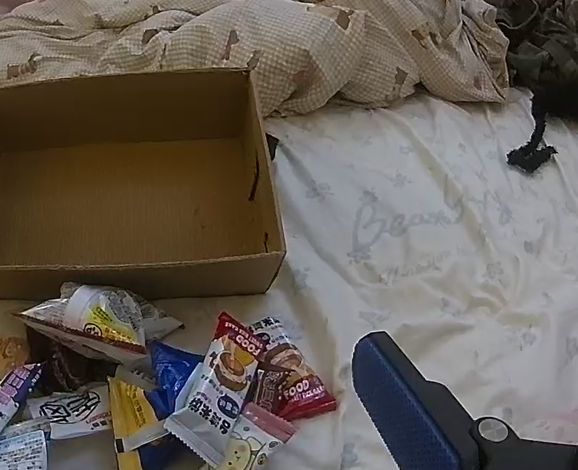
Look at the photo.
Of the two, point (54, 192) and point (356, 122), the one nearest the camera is point (54, 192).
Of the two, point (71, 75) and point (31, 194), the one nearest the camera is point (31, 194).
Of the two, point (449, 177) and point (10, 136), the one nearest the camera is point (10, 136).
